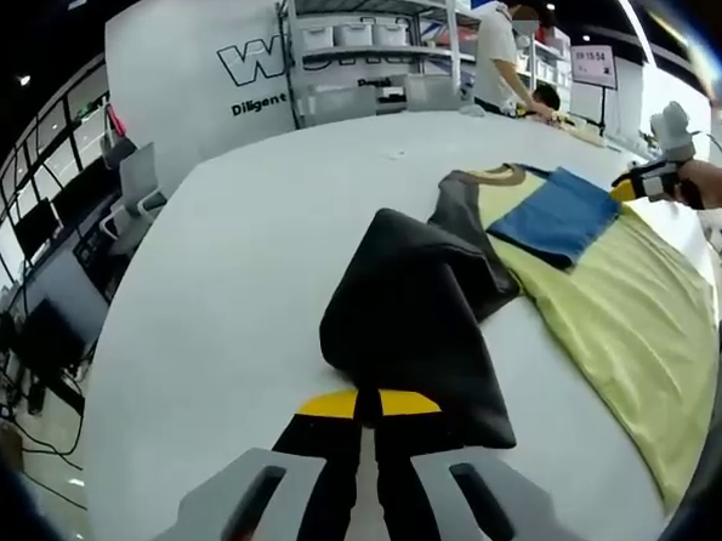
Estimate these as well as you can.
distance from camera to the spot at 322,123?
Answer:
169.6cm, roughly.
does the dark grey sleeve at 414,312 sit closer to the lens than the spot at 187,124 does
Answer:
Yep
The white table at 248,239 or the spot at 504,152: which one is nearer the camera?
Answer:
It looks like the white table at 248,239 is nearer.
How far is the spot at 405,200 from where the picture was taken?
Answer:
The camera is 28.2cm from the spot at 405,200.
